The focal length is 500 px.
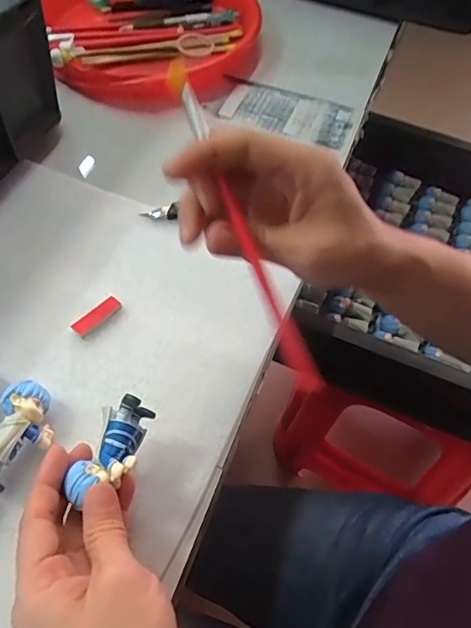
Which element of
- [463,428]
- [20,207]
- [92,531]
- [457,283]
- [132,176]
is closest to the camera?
[92,531]

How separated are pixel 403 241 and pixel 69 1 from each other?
1.740 ft

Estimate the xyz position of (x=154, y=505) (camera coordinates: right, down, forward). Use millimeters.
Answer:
(-47, 111, 288)

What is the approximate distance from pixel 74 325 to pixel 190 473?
132 millimetres

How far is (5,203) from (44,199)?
32 millimetres

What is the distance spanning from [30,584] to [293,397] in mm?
853

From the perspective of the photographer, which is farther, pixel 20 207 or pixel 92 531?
pixel 20 207

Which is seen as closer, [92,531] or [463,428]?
[92,531]

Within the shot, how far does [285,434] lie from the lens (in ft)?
3.495

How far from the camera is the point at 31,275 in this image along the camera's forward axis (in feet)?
1.233

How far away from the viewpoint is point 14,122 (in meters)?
0.443

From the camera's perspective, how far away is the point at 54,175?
17.21 inches

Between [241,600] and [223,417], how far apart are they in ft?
1.060

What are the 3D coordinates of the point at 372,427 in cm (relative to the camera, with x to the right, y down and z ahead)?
(24.3, 20.2, 88.1)

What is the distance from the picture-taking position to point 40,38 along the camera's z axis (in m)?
0.409

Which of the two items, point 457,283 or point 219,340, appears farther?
point 219,340

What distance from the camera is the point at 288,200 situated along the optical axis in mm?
254

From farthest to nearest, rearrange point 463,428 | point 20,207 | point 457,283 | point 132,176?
point 463,428 → point 132,176 → point 20,207 → point 457,283

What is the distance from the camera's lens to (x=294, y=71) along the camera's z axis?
564 millimetres

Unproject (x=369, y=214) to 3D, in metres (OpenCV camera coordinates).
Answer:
(0.069, -0.051, 0.254)

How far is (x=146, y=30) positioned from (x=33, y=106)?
0.185 meters

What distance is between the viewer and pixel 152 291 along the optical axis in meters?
0.372

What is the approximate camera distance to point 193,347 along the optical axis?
0.346m
